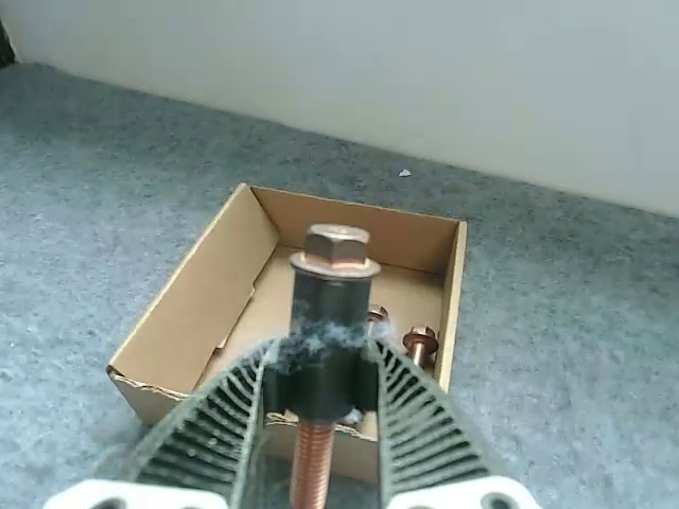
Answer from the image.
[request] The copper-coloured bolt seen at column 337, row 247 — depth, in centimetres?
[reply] Roughly 10.5 centimetres
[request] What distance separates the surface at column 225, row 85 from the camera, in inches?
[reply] Roughly 19.4 inches
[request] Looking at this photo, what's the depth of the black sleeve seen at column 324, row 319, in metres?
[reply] Roughly 0.106 metres
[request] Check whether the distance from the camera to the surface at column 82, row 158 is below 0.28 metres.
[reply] No
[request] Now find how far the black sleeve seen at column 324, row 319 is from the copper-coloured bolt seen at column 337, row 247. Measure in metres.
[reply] Roughly 0.016 metres
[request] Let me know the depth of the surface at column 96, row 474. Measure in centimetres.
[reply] Roughly 23.3 centimetres
